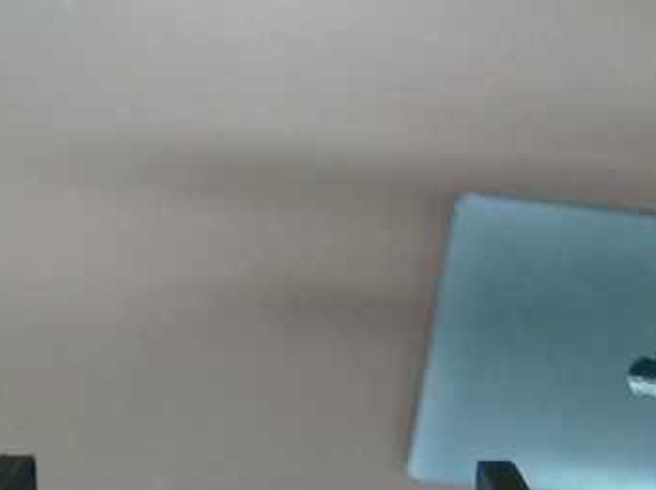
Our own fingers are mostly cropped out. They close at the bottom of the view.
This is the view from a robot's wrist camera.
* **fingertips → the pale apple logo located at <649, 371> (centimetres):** 42.4
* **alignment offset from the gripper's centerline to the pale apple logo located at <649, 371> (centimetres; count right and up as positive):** (24.4, -9.0)
